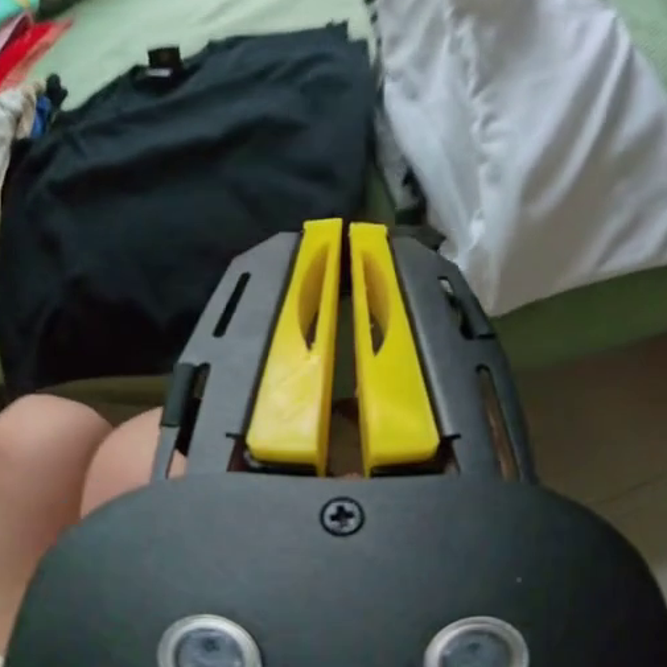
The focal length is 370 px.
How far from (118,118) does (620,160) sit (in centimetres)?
70.3

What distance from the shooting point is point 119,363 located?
0.37 metres

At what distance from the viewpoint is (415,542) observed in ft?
0.17

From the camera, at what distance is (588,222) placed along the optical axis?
24.8 cm

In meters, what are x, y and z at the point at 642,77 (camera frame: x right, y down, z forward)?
(0.313, -0.233, 0.224)

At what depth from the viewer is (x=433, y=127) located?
10.14 inches

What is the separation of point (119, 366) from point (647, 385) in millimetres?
1025

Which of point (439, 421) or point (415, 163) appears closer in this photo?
point (439, 421)

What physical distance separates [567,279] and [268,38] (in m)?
0.57

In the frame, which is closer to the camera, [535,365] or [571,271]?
[571,271]

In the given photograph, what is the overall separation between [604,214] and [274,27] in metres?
0.60

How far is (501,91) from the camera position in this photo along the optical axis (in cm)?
23.9

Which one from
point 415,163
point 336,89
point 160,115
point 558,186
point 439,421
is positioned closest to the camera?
point 439,421

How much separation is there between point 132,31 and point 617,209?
1.09 m

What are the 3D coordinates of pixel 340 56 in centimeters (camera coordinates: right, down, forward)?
(0.4, -36.8, 40.2)

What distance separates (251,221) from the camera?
351 mm

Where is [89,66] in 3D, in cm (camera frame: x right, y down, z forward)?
(-61.8, -59.3, 62.3)

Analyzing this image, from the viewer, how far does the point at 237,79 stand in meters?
0.44

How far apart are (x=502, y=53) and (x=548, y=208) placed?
15.8cm

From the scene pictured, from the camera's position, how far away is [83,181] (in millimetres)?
453

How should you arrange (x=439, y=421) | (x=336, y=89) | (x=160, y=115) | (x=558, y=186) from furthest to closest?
(x=160, y=115) > (x=336, y=89) > (x=558, y=186) > (x=439, y=421)

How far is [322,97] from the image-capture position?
1.248ft
